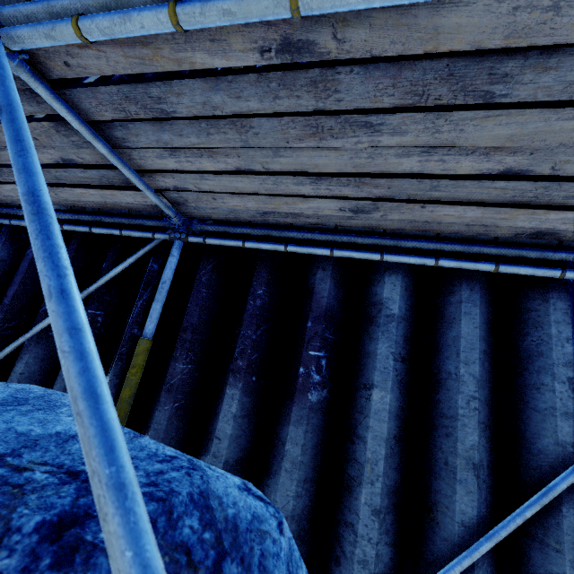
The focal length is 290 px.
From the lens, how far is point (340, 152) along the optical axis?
4.58 ft

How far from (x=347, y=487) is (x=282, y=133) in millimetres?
2067

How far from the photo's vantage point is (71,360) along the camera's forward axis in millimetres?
445

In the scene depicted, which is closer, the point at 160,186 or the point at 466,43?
the point at 466,43

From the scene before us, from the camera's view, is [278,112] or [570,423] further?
[570,423]

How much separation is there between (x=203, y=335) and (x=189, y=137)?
1434 millimetres

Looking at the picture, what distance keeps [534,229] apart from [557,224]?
120 mm

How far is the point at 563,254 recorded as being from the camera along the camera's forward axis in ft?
5.80

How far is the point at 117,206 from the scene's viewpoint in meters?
2.51

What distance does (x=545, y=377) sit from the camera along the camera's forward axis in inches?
67.9

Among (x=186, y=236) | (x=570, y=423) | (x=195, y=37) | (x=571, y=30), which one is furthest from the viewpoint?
(x=186, y=236)

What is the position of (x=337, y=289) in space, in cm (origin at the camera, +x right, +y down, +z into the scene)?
(39, 2, 220)

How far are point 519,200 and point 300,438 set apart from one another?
6.06ft

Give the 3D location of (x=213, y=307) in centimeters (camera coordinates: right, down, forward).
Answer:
(-61, 17, 238)

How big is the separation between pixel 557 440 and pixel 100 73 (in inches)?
115

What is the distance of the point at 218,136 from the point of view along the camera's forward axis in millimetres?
1449

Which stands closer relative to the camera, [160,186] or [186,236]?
[160,186]

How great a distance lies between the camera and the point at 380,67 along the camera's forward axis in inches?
39.1

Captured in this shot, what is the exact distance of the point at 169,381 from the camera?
218 centimetres

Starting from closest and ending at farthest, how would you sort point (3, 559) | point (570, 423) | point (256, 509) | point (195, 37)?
point (3, 559), point (256, 509), point (195, 37), point (570, 423)

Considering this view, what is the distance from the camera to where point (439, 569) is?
5.15 ft

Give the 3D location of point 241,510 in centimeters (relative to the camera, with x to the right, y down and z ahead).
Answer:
(-10, 48, 62)

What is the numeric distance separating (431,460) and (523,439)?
0.54 meters
